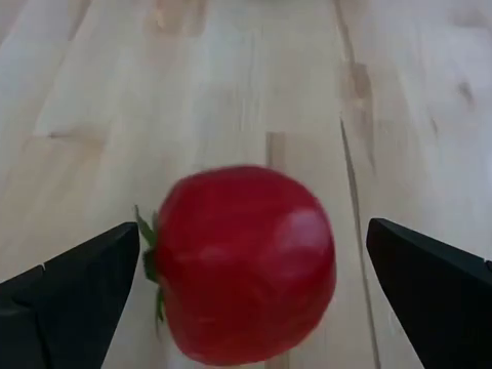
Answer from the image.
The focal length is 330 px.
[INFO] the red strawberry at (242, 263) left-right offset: left by 0.7 centimeters
